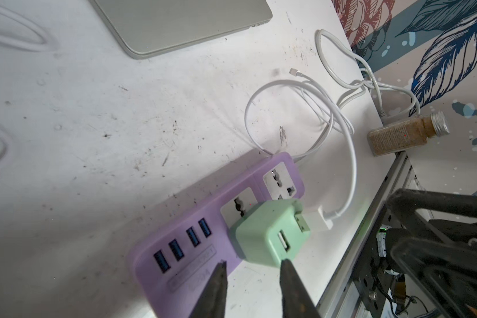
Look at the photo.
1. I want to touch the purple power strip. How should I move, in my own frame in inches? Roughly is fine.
Left 2 inches, then down 1 inch, then forward 0 inches
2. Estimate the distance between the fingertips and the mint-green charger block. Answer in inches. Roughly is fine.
Around 1 inch
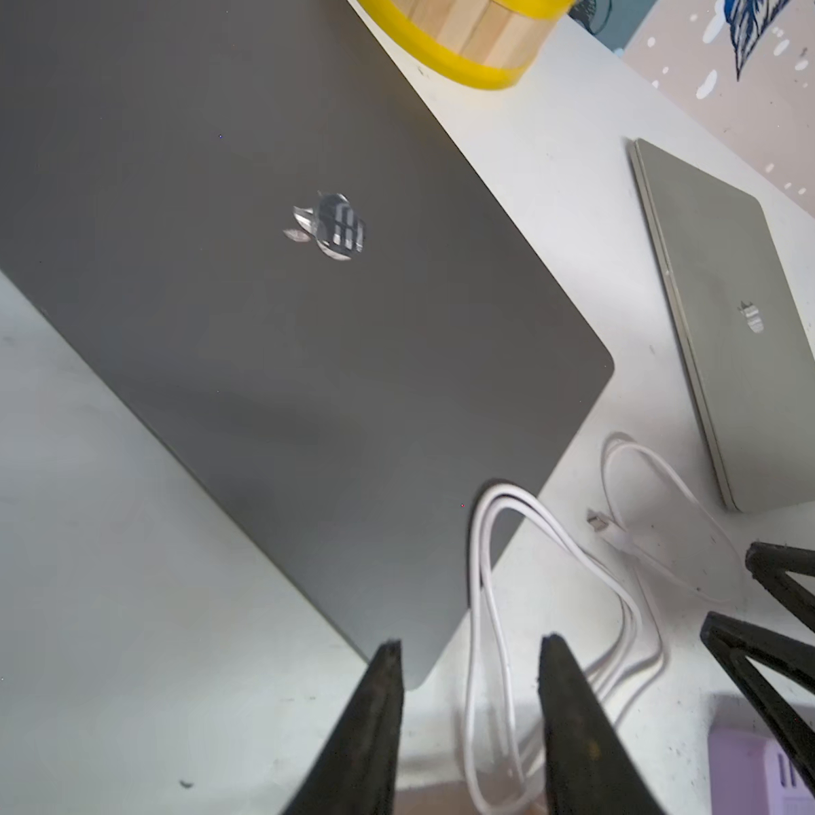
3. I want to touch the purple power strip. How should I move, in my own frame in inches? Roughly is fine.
Right 6 inches, then down 7 inches, then forward 2 inches
